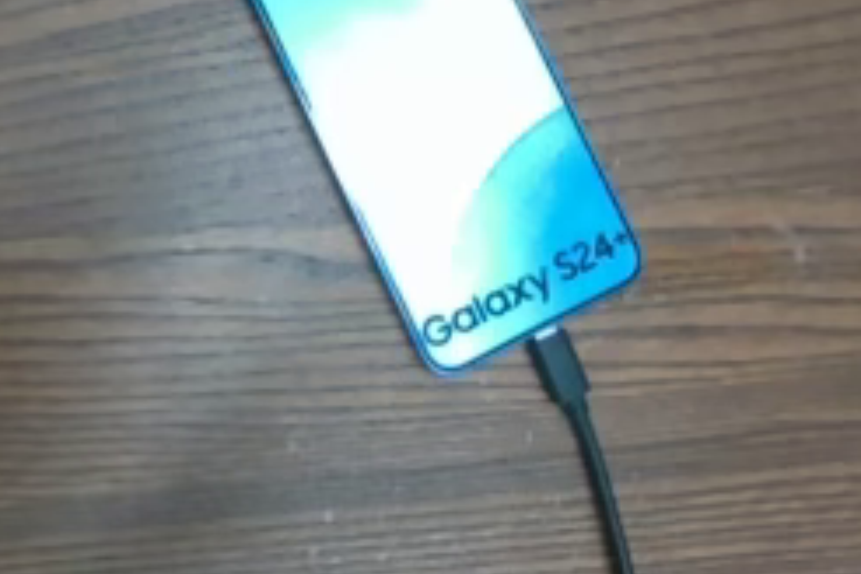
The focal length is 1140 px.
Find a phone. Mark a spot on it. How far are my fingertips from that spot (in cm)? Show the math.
Where the fingertips would meet: at (274, 552), depth ≈ 9.5 cm
Phone: at (404, 40), depth ≈ 34.3 cm
Forward = object depth - fingertip depth = 34.3 - 9.5 = 24.8 cm
Right of the fingertips ≈ 3.6 cm
Down from the fingertips ≈ -6.7 cm
Total distance = √(forward² + right² + down²) = √(24.8² + 3.6² + (-6.7)²) = 25.9 cm
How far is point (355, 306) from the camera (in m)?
0.34
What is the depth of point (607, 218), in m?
0.34
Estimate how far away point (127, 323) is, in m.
0.33
